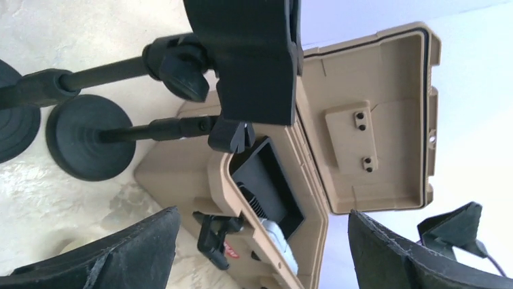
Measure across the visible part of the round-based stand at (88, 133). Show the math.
Physical size ≈ 10.5 cm
Edge pixels: (82, 95), (97, 180)
Size in the image = sqrt((97 - 82)^2 + (180 - 95)^2) = 86 px
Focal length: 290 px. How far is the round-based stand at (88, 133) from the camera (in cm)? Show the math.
Depth = focal length * physical size / size in the image = 290 * 10.5 / 86 = 35.4 cm
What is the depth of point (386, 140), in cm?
58.6
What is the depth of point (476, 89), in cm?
76.3
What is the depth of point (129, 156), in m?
0.40
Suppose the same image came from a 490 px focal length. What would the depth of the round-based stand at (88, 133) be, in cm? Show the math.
Depth = focal length * physical size / size in the image = 490 * 10.5 / 86 = 59.8 cm
